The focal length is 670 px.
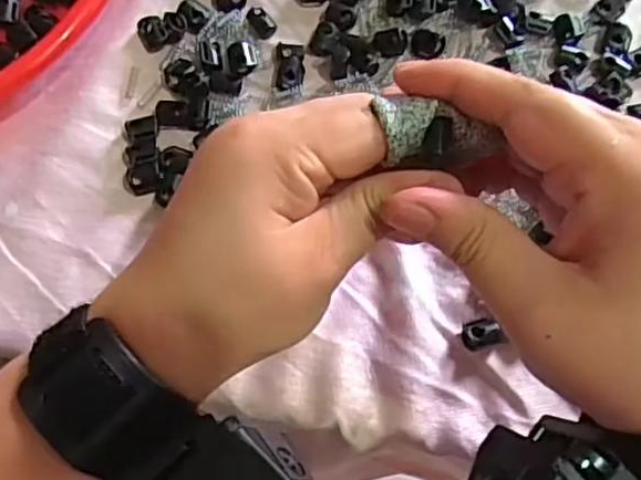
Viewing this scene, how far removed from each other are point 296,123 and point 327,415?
5.02 inches

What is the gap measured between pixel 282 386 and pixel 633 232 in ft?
0.495

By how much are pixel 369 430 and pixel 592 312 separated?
0.398ft

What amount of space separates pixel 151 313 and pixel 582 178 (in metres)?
0.132

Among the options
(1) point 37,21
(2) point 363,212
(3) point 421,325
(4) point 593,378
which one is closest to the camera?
(4) point 593,378

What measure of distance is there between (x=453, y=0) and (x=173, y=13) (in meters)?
0.136

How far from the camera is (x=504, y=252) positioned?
7.96 inches

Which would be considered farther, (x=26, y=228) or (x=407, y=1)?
(x=407, y=1)

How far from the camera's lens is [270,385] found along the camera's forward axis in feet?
0.918

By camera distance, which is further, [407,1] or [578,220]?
[407,1]

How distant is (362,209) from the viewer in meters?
0.219

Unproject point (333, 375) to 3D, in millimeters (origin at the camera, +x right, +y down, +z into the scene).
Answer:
(5, 57, 282)

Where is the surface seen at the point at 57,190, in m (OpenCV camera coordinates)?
(-0.120, -0.022, 0.301)

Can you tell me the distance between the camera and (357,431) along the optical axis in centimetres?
28.0

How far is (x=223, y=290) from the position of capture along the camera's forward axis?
201 mm

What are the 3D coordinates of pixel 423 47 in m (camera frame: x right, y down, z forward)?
(0.049, -0.092, 0.322)

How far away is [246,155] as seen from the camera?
8.14 inches

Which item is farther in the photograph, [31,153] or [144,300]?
[31,153]

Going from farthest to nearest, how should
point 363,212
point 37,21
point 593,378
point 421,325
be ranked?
point 37,21
point 421,325
point 363,212
point 593,378

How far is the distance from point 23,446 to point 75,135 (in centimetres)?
15.8

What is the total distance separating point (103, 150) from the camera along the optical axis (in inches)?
12.07

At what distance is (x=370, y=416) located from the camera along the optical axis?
27.9 centimetres

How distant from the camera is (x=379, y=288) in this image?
29.4 cm
